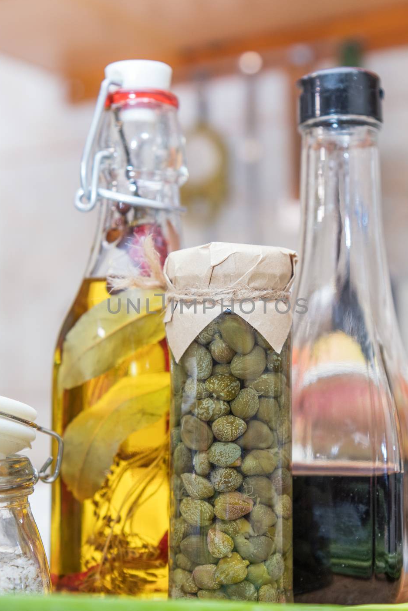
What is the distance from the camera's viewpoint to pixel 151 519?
37 centimetres

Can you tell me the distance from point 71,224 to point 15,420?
105cm

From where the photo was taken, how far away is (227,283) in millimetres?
297

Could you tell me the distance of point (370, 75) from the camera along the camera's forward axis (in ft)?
1.14

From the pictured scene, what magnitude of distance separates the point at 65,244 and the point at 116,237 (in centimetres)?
93

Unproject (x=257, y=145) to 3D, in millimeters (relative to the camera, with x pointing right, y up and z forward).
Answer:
(85, 252, 1139)

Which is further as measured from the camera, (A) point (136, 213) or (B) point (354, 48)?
(B) point (354, 48)

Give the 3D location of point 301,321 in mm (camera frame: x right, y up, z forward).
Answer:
(50, -8, 370)

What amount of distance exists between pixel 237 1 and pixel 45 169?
0.51 metres

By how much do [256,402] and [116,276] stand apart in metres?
0.12

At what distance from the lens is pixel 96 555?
37 cm

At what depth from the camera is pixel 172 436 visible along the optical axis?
1.03ft

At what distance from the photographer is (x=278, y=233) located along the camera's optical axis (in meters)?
1.11

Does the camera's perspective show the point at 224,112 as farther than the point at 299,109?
Yes

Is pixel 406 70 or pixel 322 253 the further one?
pixel 406 70

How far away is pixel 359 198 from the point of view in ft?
1.22

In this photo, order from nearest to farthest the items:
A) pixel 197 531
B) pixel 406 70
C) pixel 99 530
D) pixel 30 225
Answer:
pixel 197 531 → pixel 99 530 → pixel 406 70 → pixel 30 225

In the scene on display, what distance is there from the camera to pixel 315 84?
350 mm

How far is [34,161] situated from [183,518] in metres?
1.16

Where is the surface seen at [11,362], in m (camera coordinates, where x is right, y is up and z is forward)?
(-0.36, -0.11, 1.35)

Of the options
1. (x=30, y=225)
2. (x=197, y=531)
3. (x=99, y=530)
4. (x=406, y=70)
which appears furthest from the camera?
(x=30, y=225)

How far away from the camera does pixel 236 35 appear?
1.13m

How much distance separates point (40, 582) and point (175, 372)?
101 mm
